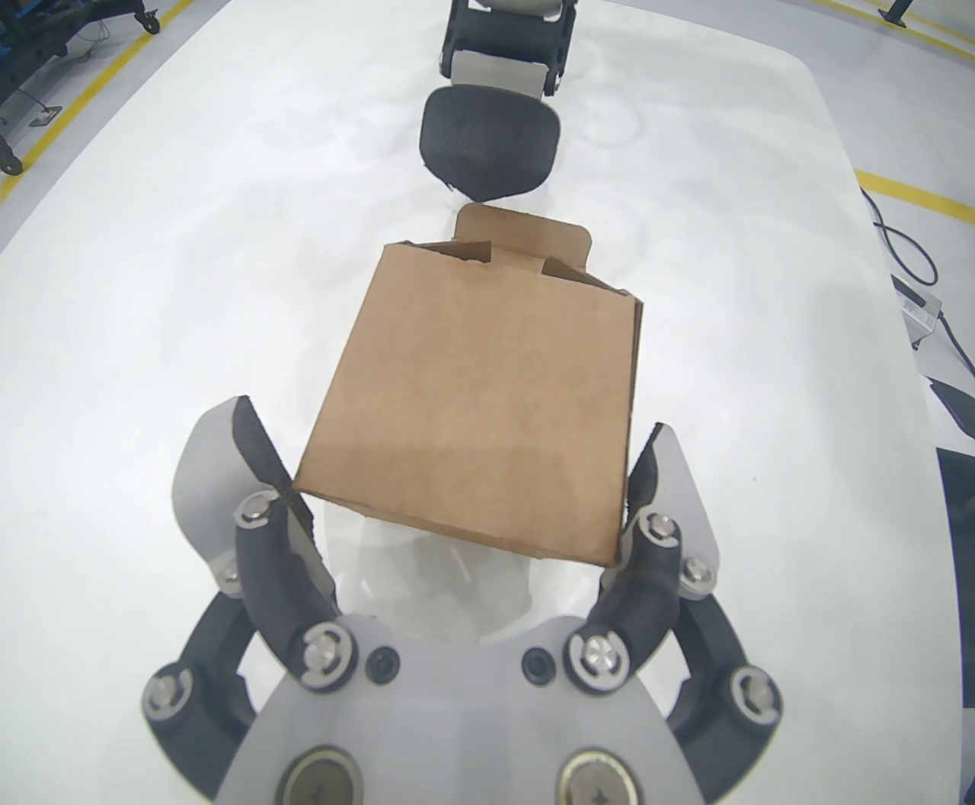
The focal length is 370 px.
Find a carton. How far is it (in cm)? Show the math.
Location: (489, 405)
Endpoints: (348, 340), (632, 410)
Size in the image = √((632 − 348)² + (410 − 340)²) = 292 px
Actual size ≈ 8.3 cm
Distance from the camera = focal length × actual size / size in the image = 370 × 8.3 / 292 = 10.5 cm
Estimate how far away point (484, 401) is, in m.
0.098
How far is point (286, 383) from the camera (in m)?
0.184
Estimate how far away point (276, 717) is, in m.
0.050
